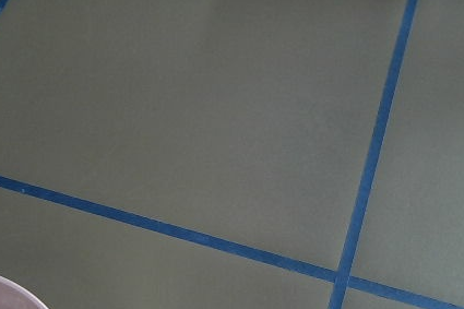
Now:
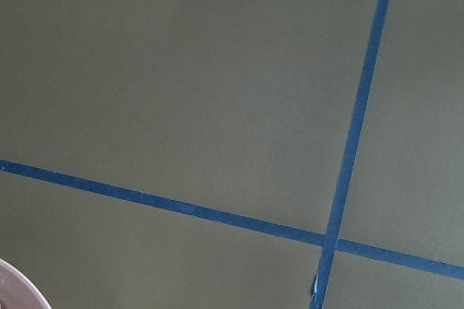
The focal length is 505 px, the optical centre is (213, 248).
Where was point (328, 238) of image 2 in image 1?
[339, 275]
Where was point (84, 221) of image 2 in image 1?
[101, 246]
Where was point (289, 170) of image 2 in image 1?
[304, 206]
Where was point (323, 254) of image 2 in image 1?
[335, 291]
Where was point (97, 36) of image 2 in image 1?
[120, 64]
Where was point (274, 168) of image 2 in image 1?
[289, 203]
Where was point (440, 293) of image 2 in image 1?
out of view
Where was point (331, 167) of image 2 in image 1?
[345, 204]
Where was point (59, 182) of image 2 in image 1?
[78, 207]
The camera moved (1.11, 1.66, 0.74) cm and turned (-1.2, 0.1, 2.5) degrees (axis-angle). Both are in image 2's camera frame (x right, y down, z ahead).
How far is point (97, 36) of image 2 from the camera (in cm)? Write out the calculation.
Match in image 1: (120, 64)
Lens distortion: small
Without the rotation = (120, 64) rotated by (1.2, -0.1, -2.5) degrees = (110, 56)
Disparity in y = 56 − 36 = 20 px
Pixels from centre = 56 − 248 = -192 px
Depth = (focal length × move down − pixels from centre × move ahead) ÷ disparity = (505 × 1.66 − (-192) × 0.74) ÷ 20 = (838.3 − (-142.08)) ÷ 20 = 980.38 ÷ 20 = 49.0 cm
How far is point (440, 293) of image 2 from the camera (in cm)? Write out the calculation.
Match in image 1: out of view, so can't triangulate
Estimated depth ≈ 39.4 cm
